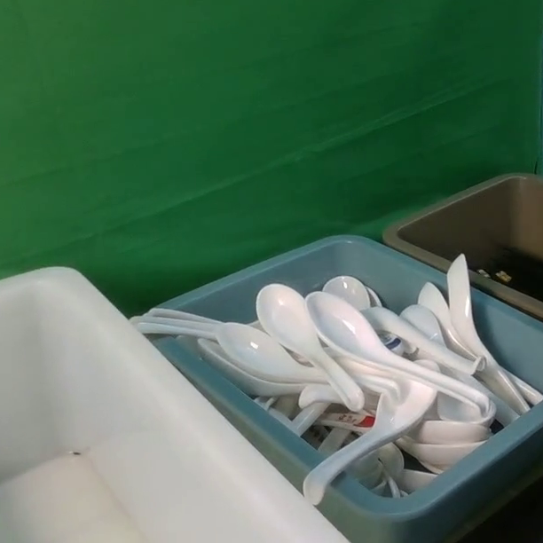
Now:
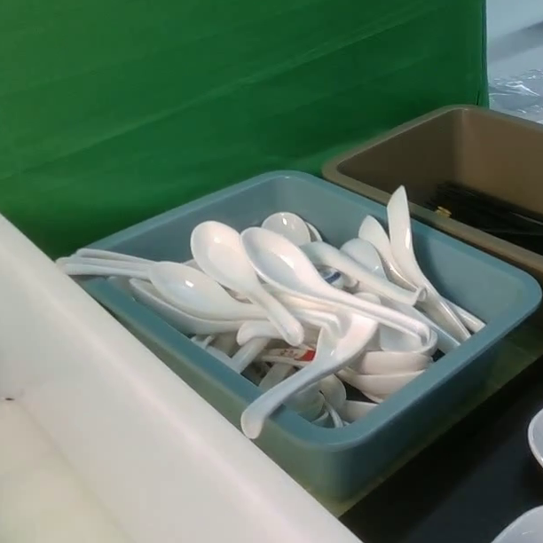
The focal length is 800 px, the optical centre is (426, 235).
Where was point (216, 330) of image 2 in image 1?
[279, 392]
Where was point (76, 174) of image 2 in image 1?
[151, 235]
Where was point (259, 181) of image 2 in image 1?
[322, 245]
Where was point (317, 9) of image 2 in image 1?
[384, 81]
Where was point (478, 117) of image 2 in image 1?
[536, 186]
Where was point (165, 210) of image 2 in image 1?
[232, 272]
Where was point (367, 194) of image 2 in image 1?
[427, 261]
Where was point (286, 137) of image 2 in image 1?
[349, 203]
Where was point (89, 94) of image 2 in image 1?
[168, 160]
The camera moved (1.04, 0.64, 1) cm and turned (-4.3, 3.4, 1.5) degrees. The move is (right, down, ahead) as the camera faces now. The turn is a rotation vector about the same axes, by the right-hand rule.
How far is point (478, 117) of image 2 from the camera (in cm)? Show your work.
Same point in image 1: (536, 186)
Lens distortion: small
Corrected for the turn = (536, 186) rotated by (4.3, -3.4, -1.5) degrees = (486, 124)
Parallax in x = 486 - 478 = 8 px, too small to triangulate
Estimated depth ≈ 89.6 cm
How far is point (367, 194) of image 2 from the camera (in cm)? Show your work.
Same point in image 1: (427, 261)
Lens distortion: small
Corrected for the turn = (427, 261) rotated by (4.3, -3.4, -1.5) degrees = (379, 202)
Parallax in x = 379 - 367 = 12 px
Pixels from centre = 379 - 426 = -47 px
Depth = (focal length × move right - pixels from centre × move ahead) / parallax = (800 × 1.04 - (-47) × 1) / 12 = (832 - (-47)) / 12 = 879 / 12 = 73.2 cm
